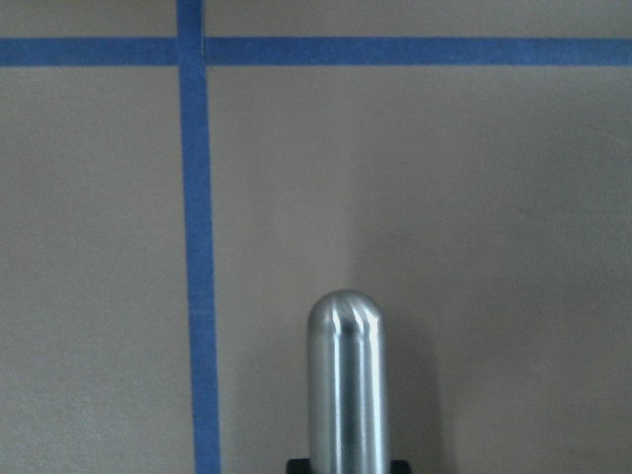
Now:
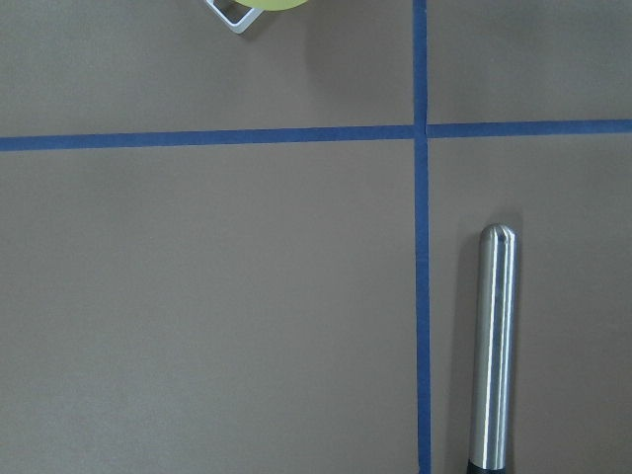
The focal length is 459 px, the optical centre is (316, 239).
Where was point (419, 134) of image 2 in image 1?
[188, 57]
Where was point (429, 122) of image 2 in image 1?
[207, 34]
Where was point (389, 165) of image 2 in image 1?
[130, 118]
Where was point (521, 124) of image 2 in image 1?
[392, 43]
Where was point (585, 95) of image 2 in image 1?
out of view
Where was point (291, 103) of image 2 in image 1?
out of view
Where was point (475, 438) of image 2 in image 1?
out of view
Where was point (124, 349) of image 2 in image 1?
out of view
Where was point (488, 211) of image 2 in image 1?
[327, 214]
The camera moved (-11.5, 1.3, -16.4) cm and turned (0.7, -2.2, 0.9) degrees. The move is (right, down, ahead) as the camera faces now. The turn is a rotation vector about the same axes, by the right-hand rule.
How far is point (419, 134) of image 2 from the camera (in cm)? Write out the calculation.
In image 1: (188, 57)
Lens distortion: small
Without the rotation = (188, 57) rotated by (-0.7, 2.2, -0.9) degrees = (205, 67)
Disparity in x = 205 - 419 = -214 px
Pixels from centre = 205 - 316 = -111 px
Depth = (focal length × move right - pixels from centre × move ahead) / disparity = (459 × (-11.5) - (-111) × (-16.4)) / (-214) = (-5278.5 - 1820.4) / (-214) = -7098.9 / (-214) = 33.2 cm
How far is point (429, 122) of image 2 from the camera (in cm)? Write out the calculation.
In image 1: (207, 34)
Lens distortion: small
Without the rotation = (207, 34) rotated by (-0.7, 2.2, -0.9) degrees = (223, 44)
Disparity in x = 223 - 429 = -206 px
Pixels from centre = 223 - 316 = -93 px
Depth = (focal length × move right - pixels from centre × move ahead) / disparity = (459 × (-11.5) - (-93) × (-16.4)) / (-206) = (-5278.5 - 1525.2) / (-206) = -6803.7 / (-206) = 33.0 cm
